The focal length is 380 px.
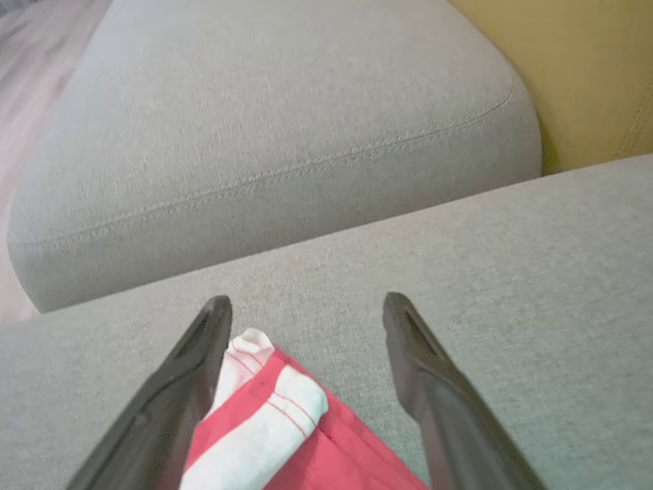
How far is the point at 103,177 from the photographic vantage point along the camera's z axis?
1.142ft

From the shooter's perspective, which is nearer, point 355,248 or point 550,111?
point 355,248

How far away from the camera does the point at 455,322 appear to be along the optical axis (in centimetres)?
17.5

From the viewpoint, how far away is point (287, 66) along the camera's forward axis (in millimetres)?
381

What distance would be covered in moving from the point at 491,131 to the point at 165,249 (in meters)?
0.308

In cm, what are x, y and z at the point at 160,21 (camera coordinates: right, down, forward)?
(-23.0, -31.0, 53.1)

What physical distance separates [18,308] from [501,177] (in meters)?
0.910

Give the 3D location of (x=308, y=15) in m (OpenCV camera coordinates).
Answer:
(-0.021, -0.259, 0.448)

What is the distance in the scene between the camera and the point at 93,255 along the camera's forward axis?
1.116ft

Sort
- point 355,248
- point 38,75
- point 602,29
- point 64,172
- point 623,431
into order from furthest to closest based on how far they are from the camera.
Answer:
point 38,75
point 64,172
point 602,29
point 355,248
point 623,431

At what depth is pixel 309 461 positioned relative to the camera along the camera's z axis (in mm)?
125

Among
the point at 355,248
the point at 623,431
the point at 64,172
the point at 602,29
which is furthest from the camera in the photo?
the point at 64,172

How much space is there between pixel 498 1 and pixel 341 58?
0.191 metres

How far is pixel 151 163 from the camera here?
1.134 feet

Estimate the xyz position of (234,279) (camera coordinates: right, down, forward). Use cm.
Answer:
(-5.5, 2.1, 22.4)

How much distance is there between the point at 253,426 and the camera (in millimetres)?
130

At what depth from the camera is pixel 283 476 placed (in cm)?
12.5

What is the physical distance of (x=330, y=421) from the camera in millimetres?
133

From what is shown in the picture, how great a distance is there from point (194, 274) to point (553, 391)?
0.667 feet

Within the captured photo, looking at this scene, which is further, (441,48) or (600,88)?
(441,48)

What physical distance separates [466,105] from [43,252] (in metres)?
0.407

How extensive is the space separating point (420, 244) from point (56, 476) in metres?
0.213
